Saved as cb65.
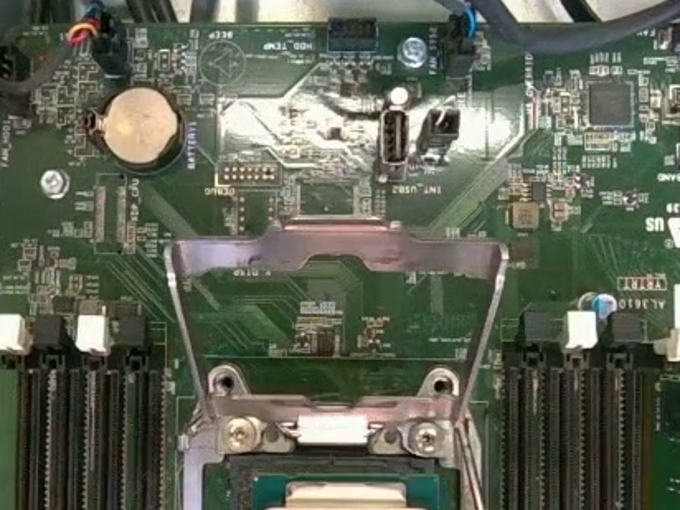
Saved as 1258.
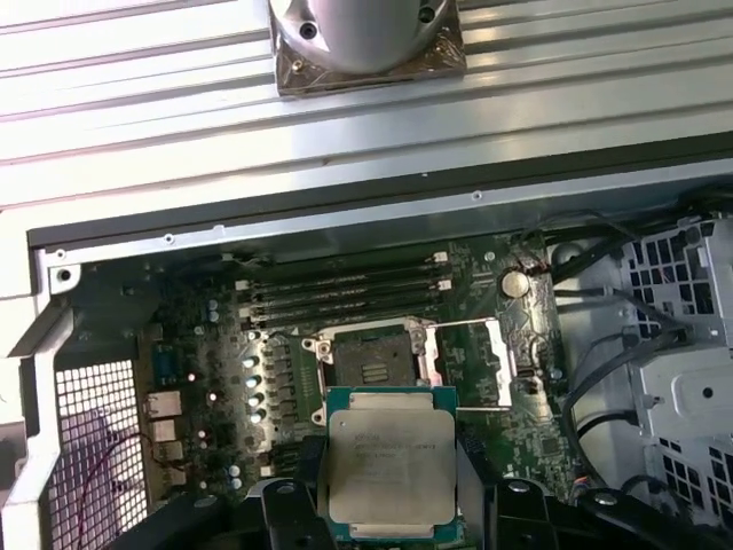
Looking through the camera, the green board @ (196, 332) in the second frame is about 34.4 cm away.
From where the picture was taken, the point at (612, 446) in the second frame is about 34.7 cm away.
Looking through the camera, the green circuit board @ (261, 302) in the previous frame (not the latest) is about 16.9 cm away.
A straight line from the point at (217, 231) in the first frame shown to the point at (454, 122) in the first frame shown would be 6.7 cm long.
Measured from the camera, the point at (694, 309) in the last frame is 28.3 cm away.
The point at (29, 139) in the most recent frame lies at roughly 37.8 cm from the camera.
